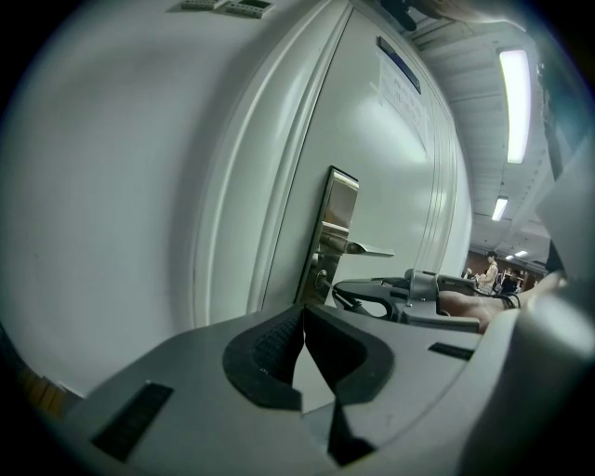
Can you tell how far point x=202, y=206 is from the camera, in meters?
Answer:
The camera is separated from point x=202, y=206 by 0.143 m.
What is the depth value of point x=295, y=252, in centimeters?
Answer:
Point x=295, y=252 has a depth from the camera of 23.1 cm.
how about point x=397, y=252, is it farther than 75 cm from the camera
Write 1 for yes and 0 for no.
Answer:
0
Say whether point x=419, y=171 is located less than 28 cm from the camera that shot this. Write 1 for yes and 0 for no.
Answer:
0
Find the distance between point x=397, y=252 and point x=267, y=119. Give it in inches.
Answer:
Point x=397, y=252 and point x=267, y=119 sit about 17.7 in from each other.
